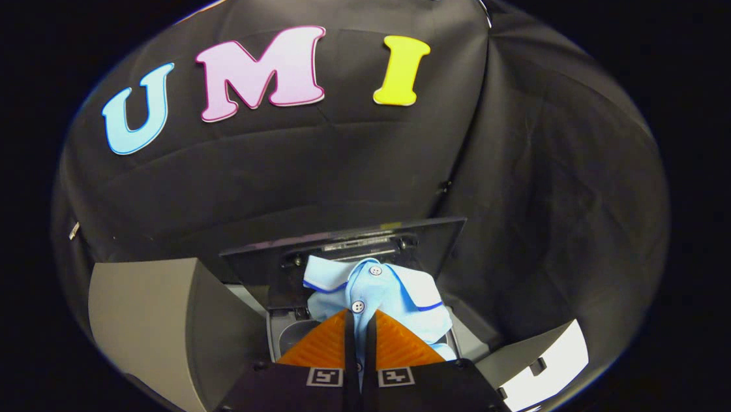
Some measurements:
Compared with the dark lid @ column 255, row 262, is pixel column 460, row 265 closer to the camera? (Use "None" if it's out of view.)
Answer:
No.
